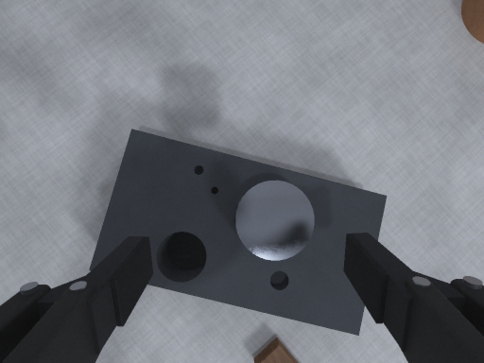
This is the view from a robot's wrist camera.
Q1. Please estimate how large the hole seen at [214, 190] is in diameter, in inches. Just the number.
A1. 0.2

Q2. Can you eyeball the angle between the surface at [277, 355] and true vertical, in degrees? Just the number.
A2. 89

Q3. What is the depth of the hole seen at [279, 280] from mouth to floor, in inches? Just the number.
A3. 0.3

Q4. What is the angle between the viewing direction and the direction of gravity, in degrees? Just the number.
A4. 6

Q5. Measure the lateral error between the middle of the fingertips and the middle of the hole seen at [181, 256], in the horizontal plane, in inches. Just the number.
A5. 1.6

